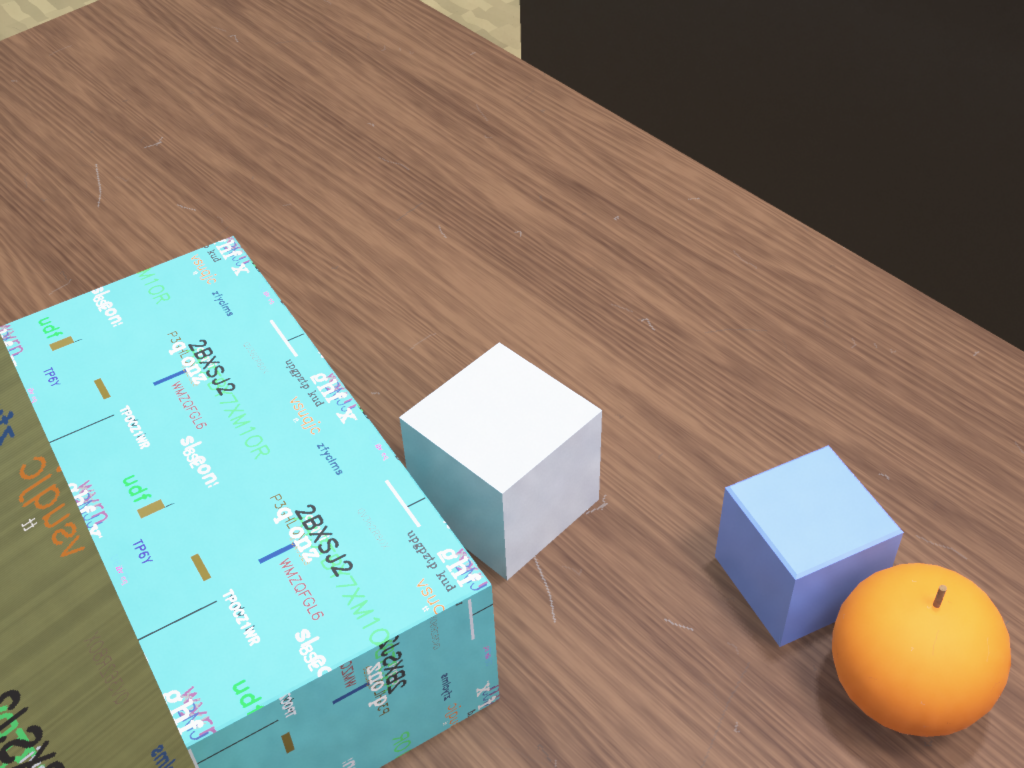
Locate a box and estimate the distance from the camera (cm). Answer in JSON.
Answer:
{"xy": [256, 522], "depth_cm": 43.6}

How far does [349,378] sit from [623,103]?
1.896 feet

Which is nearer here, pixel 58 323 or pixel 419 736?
pixel 419 736

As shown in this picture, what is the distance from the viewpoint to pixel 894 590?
0.44 m

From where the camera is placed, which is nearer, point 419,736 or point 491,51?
point 419,736

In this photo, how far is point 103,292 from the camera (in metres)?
0.52

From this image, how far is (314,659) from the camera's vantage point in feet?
1.31

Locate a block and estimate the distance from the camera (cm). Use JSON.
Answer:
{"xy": [803, 541], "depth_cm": 46.0}

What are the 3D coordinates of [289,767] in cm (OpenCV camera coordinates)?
(-7.4, 12.7, 41.9)

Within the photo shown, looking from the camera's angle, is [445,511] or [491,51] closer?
[445,511]

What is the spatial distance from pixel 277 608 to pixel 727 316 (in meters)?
0.29

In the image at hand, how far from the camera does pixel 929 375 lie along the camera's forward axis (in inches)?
22.79

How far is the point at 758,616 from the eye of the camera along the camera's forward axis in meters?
0.49

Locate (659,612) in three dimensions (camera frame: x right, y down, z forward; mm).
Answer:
(58, 89, 496)

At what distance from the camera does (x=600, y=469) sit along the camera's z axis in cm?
54.6

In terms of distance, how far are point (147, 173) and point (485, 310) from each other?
22.2 cm

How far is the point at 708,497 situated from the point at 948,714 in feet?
0.46

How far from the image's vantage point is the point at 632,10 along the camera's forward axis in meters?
1.02

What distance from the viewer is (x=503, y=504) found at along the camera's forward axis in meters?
0.47
